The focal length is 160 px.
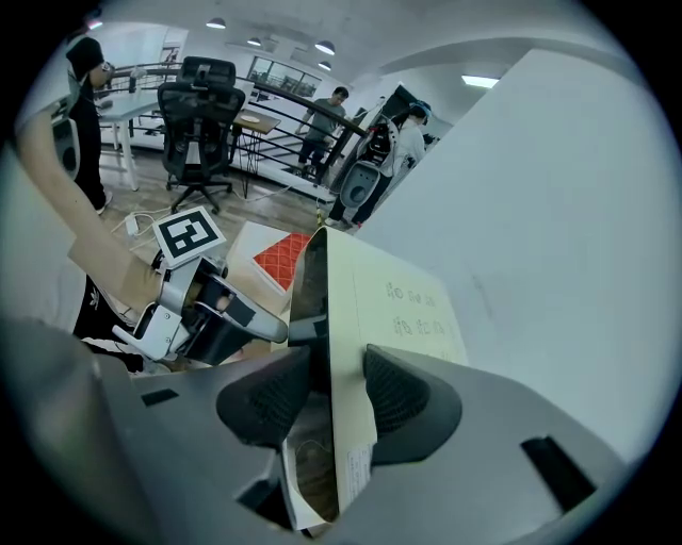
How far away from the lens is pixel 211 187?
1.259 metres

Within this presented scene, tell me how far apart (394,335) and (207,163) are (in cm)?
146.3

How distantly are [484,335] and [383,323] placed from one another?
463 mm

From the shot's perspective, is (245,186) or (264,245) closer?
(264,245)

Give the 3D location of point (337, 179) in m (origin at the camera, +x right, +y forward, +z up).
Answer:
(-0.052, 2.030, 1.222)

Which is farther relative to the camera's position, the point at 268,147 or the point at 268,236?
the point at 268,147

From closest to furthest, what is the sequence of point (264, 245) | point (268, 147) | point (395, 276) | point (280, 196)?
1. point (395, 276)
2. point (264, 245)
3. point (280, 196)
4. point (268, 147)

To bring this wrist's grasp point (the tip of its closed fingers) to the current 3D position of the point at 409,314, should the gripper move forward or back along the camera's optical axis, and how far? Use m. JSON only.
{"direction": "forward", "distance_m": 0.053}

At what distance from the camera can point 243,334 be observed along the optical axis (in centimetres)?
14.8

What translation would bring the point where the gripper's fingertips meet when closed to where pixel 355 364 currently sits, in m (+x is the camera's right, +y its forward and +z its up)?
(0.018, 0.006, -0.020)

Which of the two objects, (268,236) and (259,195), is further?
(259,195)

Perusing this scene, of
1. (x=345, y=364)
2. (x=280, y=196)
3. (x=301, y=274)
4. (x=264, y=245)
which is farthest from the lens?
(x=280, y=196)

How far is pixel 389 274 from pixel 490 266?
44.6 cm

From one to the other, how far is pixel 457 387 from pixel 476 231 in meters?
0.590

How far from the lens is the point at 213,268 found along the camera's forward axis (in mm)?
161

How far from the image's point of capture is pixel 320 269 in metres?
0.146

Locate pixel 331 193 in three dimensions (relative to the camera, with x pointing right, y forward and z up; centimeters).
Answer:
(-13.0, 215.9, 107.6)

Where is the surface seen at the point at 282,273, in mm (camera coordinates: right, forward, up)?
(-147, 393, -10)

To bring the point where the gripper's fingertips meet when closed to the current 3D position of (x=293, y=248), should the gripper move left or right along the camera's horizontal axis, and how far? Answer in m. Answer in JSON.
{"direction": "left", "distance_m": 0.133}

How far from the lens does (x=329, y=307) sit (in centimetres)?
12.6

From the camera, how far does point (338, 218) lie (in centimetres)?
206.3

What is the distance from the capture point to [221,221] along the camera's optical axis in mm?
1182

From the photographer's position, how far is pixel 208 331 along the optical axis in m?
0.127

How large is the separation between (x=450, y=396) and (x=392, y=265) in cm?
15.7

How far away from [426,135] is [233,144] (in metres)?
4.401

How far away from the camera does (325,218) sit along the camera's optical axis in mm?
2003

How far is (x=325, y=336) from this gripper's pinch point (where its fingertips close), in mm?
12
